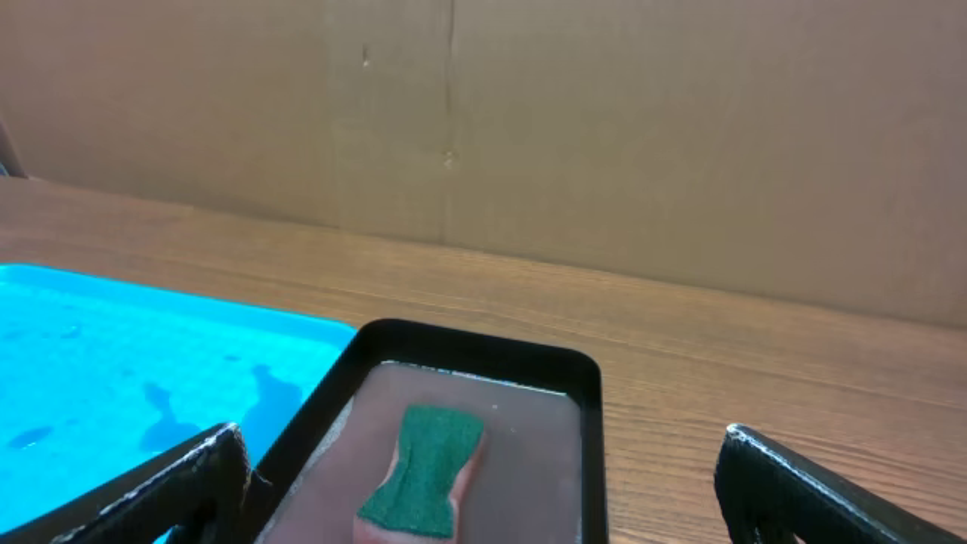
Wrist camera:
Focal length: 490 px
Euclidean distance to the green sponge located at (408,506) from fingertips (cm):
20.5
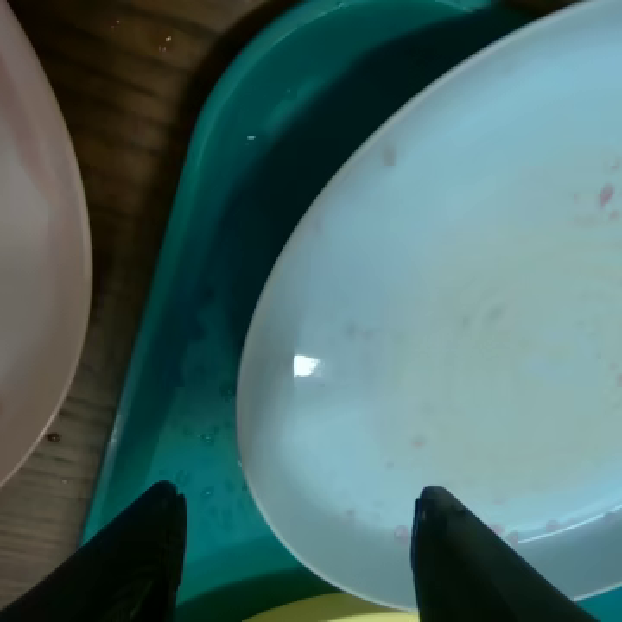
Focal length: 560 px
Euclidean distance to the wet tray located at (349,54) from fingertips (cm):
9.7
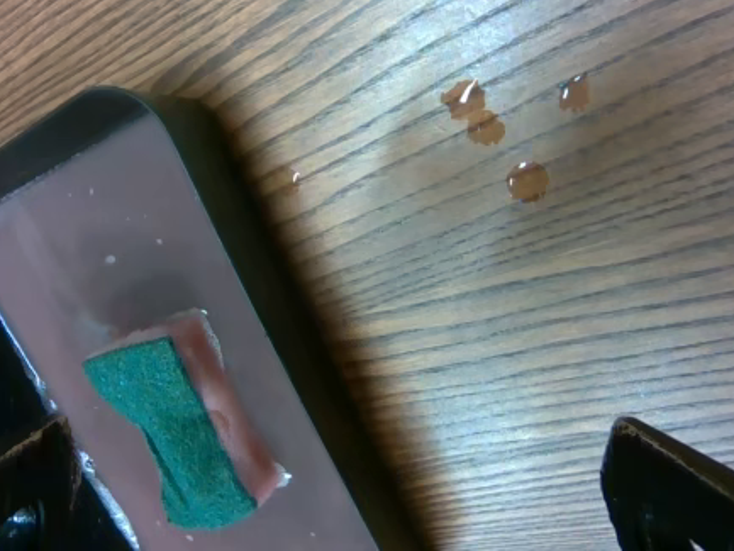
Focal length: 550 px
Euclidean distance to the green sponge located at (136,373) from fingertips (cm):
16.1
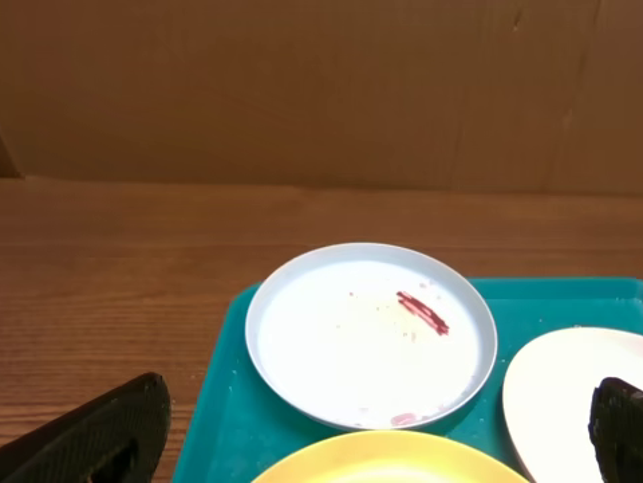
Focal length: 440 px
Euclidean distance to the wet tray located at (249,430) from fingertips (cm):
20.8
